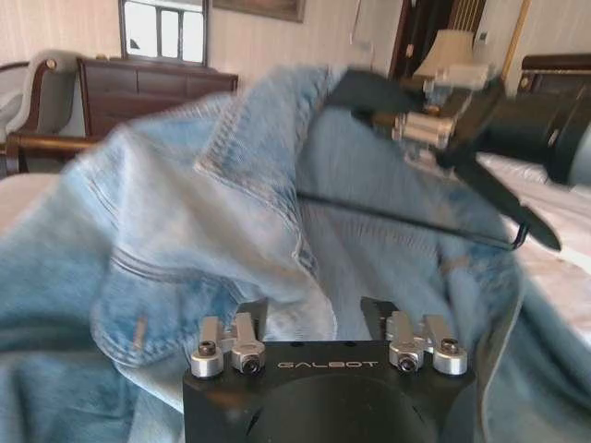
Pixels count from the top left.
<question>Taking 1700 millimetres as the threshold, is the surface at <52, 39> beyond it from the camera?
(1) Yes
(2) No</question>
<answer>(1) Yes</answer>
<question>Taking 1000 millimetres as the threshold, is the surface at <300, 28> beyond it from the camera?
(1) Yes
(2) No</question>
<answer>(1) Yes</answer>
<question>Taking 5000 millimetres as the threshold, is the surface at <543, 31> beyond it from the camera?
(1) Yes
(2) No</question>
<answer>(2) No</answer>
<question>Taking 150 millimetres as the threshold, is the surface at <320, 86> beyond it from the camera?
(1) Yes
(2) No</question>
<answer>(1) Yes</answer>
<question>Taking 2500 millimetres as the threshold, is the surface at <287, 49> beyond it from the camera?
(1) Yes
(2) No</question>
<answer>(1) Yes</answer>
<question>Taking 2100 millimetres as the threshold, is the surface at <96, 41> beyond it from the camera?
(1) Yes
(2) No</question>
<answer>(1) Yes</answer>
